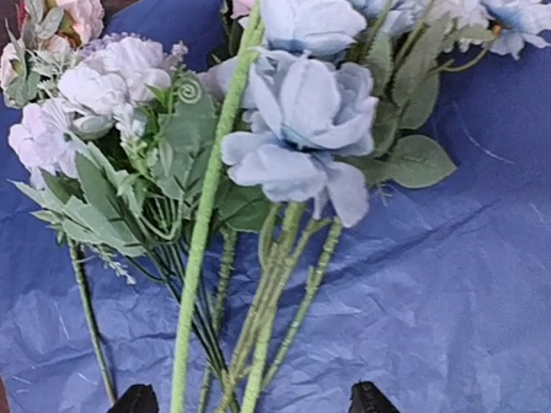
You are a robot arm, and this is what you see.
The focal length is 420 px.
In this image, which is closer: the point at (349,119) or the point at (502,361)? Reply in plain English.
Comparing the point at (349,119) and the point at (502,361), the smaller distance from the camera belongs to the point at (349,119).
